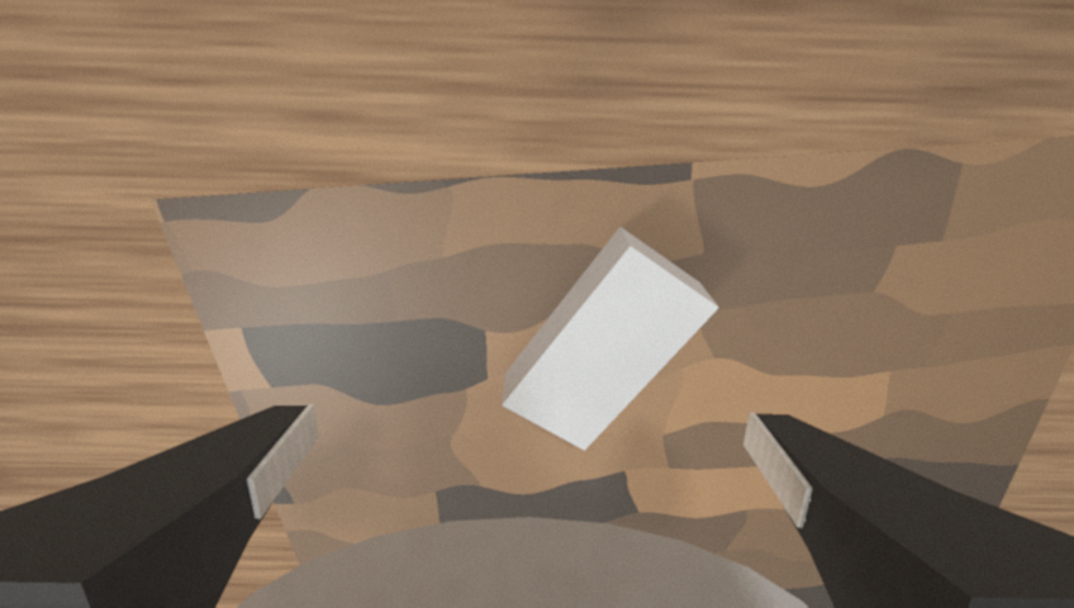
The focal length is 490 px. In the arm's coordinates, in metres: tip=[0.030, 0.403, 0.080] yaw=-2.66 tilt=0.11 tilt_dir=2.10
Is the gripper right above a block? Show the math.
Block: pixel (606, 341)
Going straight down, the gripper lands at: (533, 281)
Error right in the picture ≈ 0.024 m
Error up in the picture ≈ -0.013 m
Picture right, in the arm's axes = (cos(yaw), sin(yaw)) = (cos(-2.66), sin(-2.66)) = (-0.886, -0.463)
Picture up, in the arm's axes = (-sin(yaw), cos(yaw)) = (0.463, -0.886)
Move = error right · picture right + error up · picture up = 0.024 · (-0.886, -0.463) + (-0.013) · (0.463, -0.886) = (-0.027, 0.000) m
Goal = tip + move = (0.030, 0.403) + (-0.027, 0.000) = (0.003, 0.403) m
Distance to move = √((-0.027)² + 0.000²) = 0.027 m
Lined up (within 0.02 m)? 0.027 ≥ 0.02, so no
